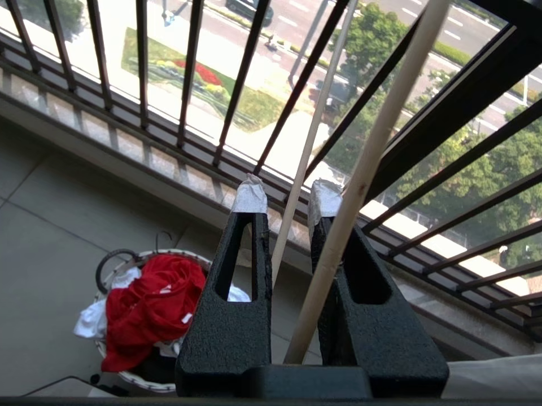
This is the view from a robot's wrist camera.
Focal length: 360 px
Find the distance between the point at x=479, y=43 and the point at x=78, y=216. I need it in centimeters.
about 127.3 cm
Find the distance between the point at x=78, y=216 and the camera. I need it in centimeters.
about 128.6 cm
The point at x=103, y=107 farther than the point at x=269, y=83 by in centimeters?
about 28.8 cm
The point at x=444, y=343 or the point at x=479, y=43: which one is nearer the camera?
the point at x=479, y=43
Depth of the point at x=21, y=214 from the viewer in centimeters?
about 124.0 cm
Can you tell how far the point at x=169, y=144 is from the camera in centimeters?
about 113.6 cm
